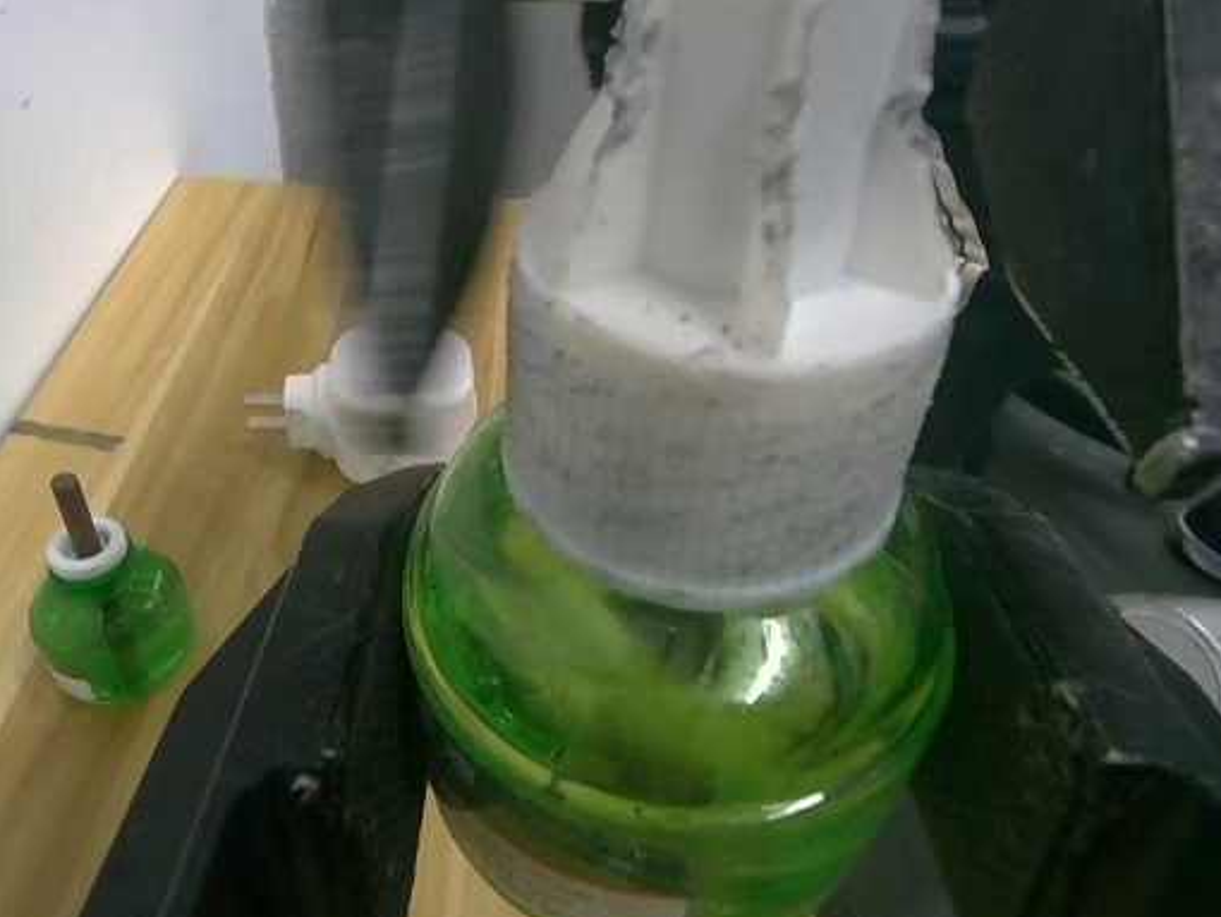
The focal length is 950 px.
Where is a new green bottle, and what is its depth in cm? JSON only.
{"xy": [678, 731], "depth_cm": 6.1}
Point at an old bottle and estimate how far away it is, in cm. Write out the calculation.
Location: (106, 614)
Edges: (41, 655), (140, 545)
Size in pixels = √((140 − 41)² + (655 − 545)²) = 148 px
Actual size ≈ 4.1 cm
Depth = focal length × actual size ÷ size in pixels = 950 × 4.1 ÷ 148 = 26.3 cm
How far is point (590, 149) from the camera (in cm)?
5.5
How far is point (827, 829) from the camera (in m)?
0.07
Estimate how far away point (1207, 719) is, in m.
0.06
